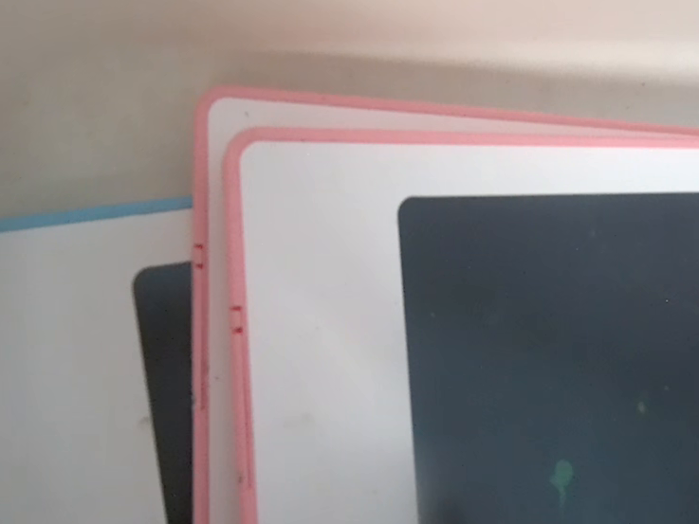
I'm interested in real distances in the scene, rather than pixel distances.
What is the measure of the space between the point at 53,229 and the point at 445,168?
7.0 centimetres

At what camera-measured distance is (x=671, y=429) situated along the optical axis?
12.1 centimetres

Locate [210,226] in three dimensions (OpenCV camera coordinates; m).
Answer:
(-0.022, -0.005, 0.106)

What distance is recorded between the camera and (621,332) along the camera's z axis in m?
0.120

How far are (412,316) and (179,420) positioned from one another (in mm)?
46

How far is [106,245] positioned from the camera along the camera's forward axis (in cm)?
11.9

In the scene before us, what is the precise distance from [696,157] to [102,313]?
12.0 cm

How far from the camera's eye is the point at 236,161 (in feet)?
0.334

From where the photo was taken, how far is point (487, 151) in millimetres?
115

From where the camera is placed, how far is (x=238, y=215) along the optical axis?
0.334ft

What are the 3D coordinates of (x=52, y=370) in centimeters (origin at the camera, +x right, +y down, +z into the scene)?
(-5.1, 1.8, 11.6)

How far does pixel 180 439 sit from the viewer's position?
0.388 feet

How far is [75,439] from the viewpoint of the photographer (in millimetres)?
115

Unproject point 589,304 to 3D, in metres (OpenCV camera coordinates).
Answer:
(0.046, 0.008, 0.119)

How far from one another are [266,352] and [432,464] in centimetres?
3.4

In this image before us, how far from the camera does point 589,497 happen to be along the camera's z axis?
115mm

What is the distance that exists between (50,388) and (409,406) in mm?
62

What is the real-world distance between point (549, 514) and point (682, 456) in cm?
3.2
